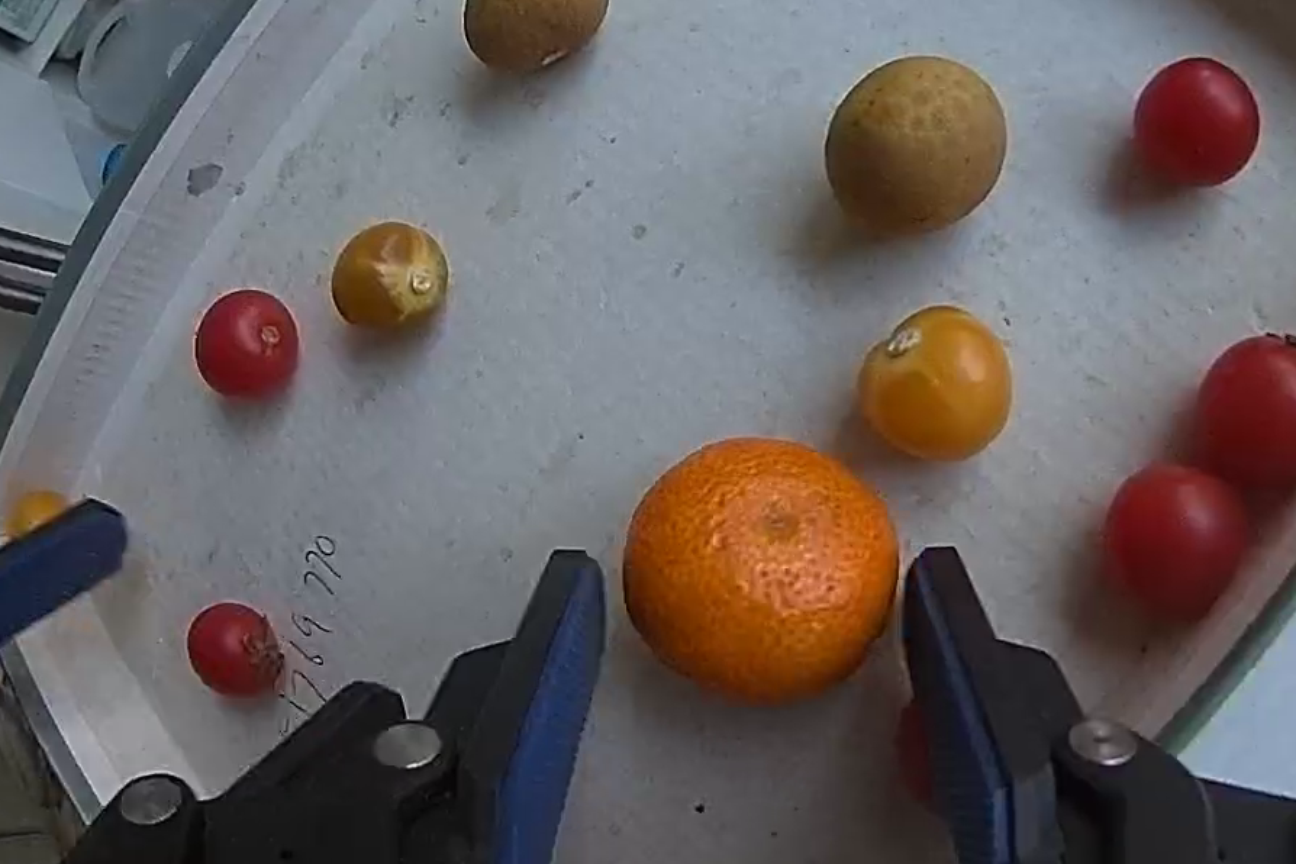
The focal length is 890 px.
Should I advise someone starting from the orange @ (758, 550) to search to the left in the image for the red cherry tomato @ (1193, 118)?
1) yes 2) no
2) no
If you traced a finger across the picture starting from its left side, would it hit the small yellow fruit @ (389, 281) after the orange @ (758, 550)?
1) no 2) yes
1) no
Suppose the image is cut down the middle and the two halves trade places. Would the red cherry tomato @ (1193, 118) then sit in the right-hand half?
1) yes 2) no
2) no
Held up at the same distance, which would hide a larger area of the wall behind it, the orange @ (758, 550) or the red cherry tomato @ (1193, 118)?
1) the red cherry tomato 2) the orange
2) the orange
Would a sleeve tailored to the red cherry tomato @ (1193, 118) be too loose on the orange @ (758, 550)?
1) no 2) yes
1) no
